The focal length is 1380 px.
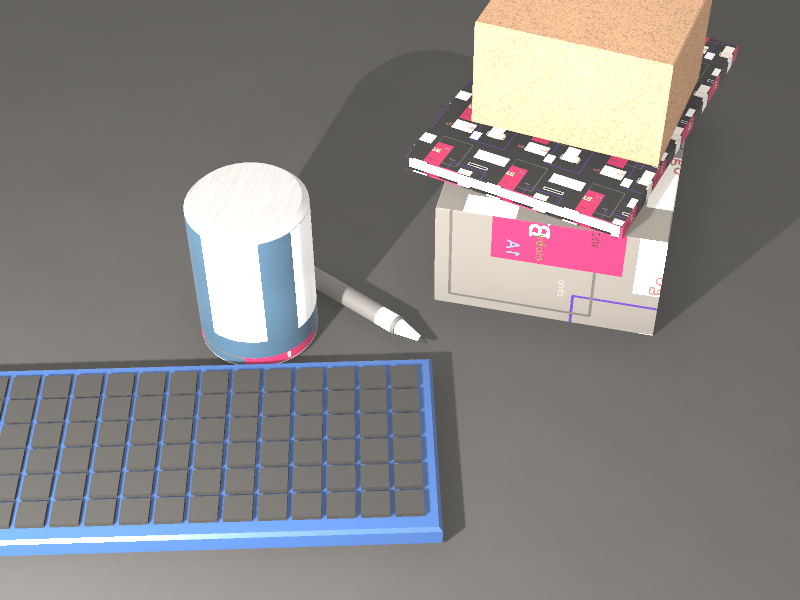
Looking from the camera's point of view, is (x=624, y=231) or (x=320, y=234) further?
(x=320, y=234)

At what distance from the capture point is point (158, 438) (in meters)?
0.80

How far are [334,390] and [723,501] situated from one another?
23.5 centimetres

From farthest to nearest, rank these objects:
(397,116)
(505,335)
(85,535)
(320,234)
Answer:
(397,116) > (320,234) > (505,335) > (85,535)

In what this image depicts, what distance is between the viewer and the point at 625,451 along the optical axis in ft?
2.65

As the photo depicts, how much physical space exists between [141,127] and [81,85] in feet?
0.25

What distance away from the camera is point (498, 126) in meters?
0.88

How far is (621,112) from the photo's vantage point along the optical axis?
83.8cm

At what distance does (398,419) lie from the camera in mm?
805

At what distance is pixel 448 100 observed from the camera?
1058mm

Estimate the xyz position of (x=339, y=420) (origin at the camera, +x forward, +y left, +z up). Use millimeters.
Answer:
(805, 35, -71)

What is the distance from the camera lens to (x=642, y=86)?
819 mm

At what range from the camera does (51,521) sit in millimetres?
754

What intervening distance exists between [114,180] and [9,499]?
0.30 meters

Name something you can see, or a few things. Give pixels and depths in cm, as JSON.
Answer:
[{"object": "can", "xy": [252, 262], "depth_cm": 79.2}, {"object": "box", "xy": [589, 71], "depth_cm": 82.7}]

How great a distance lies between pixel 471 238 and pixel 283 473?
0.630ft

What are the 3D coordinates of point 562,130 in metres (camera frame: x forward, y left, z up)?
(0.865, -0.102, 0.107)

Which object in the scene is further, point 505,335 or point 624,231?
point 505,335
